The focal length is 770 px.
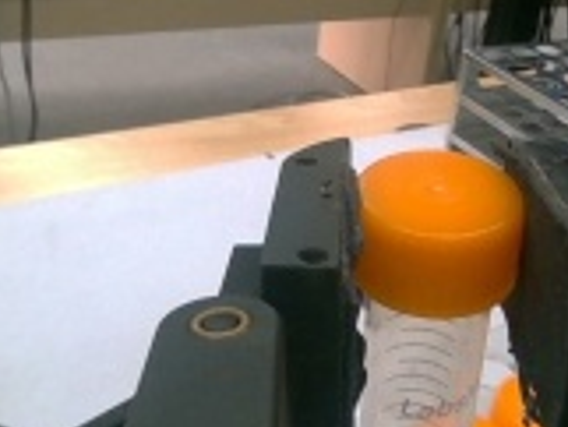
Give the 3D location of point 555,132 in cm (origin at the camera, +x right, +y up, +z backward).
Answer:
(16.4, 4.9, -44.7)

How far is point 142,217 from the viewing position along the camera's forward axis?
1.422ft

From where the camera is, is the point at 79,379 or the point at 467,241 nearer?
the point at 467,241

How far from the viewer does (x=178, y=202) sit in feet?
1.47

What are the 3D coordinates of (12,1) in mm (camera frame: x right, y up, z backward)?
(-520, 410, -1516)

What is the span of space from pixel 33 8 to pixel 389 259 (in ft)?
5.23

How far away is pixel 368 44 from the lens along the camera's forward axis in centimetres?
233.4

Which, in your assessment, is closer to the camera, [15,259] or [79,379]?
[79,379]

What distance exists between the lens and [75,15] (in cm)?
158.9

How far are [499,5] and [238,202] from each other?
1.34m

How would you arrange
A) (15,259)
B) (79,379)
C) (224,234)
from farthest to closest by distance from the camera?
(224,234) > (15,259) > (79,379)

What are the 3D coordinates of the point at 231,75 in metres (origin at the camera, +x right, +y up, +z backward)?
(-0.159, 0.431, -2.409)

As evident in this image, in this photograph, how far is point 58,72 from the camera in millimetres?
2314

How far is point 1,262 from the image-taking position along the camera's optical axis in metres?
0.39

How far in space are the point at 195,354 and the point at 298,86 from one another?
237.0cm

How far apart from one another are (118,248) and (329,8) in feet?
4.93

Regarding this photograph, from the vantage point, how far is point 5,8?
1517 mm

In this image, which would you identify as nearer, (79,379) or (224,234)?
(79,379)

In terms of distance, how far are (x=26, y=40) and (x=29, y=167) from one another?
3.733ft

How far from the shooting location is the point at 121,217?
0.43 m

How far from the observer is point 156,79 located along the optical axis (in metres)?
2.34

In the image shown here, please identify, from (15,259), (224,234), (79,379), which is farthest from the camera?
(224,234)

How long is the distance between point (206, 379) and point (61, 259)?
346 mm
